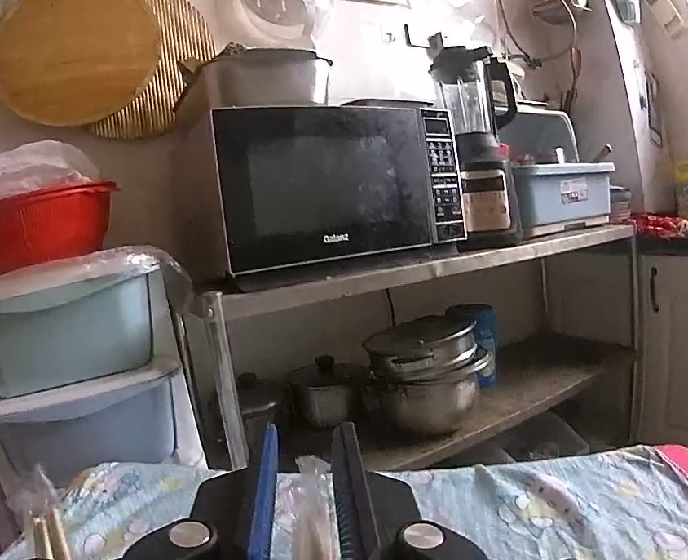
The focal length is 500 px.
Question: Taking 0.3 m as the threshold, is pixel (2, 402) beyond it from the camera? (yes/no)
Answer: yes

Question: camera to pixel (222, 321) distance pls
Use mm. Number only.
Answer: 689

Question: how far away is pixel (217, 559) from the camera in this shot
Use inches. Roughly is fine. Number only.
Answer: 3

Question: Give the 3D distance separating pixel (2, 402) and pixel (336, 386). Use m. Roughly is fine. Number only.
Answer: 0.66

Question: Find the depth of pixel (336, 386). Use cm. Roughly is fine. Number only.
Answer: 103

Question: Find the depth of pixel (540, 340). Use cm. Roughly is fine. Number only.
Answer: 148

